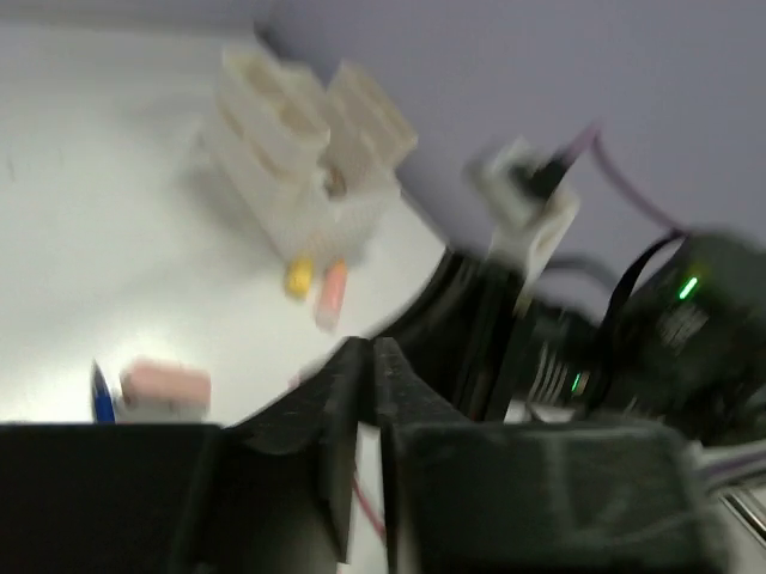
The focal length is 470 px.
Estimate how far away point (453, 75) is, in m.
0.685
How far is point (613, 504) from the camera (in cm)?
3.1
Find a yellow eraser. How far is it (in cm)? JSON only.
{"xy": [299, 278], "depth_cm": 48.4}
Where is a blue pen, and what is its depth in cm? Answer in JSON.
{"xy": [102, 400], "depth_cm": 32.2}
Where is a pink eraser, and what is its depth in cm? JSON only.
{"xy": [152, 382], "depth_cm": 32.0}
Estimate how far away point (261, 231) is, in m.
0.514
